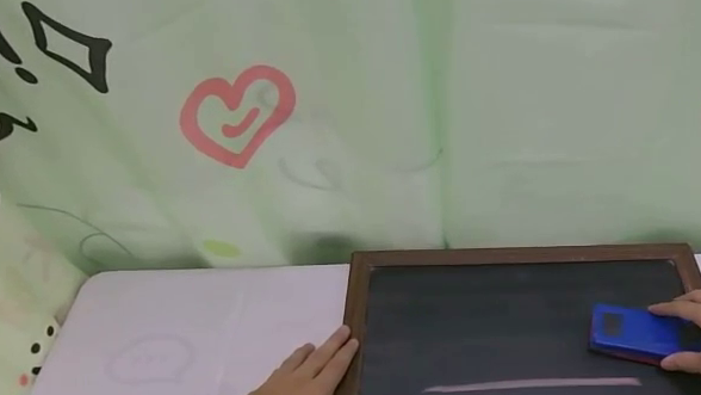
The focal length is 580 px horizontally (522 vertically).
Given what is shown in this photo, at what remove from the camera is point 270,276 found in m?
0.71

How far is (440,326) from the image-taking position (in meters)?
0.61

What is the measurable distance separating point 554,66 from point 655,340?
0.31 metres

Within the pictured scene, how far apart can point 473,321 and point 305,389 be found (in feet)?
0.63

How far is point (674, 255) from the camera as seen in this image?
2.016 feet

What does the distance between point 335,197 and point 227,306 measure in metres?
0.18

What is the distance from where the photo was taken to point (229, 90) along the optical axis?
55.8 centimetres

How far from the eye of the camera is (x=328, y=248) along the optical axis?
0.78m

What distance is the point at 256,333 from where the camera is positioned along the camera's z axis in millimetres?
662

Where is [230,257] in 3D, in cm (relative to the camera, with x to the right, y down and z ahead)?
(-14.3, 8.1, 73.5)

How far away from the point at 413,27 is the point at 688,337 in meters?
0.41

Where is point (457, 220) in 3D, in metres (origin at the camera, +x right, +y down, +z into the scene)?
(0.123, 0.029, 0.659)

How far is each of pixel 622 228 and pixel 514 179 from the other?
164 millimetres

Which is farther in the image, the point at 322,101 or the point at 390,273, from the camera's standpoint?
the point at 390,273

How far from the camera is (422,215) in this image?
26.34 inches

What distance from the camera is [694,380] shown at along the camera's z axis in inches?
20.23

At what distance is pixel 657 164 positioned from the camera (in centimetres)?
57.8

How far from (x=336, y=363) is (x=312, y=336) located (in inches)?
3.27

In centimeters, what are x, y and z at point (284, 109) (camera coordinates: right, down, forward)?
(-6.4, -9.8, 60.5)
